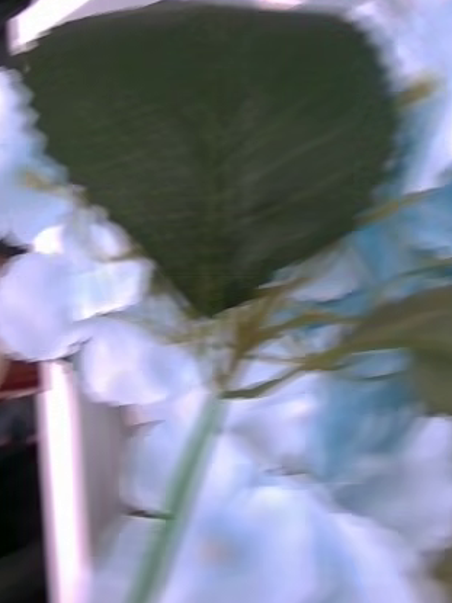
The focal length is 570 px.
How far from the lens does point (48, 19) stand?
0.249 metres

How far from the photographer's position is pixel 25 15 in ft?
0.849

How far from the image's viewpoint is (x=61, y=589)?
0.774 feet

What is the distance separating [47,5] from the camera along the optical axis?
0.821 feet
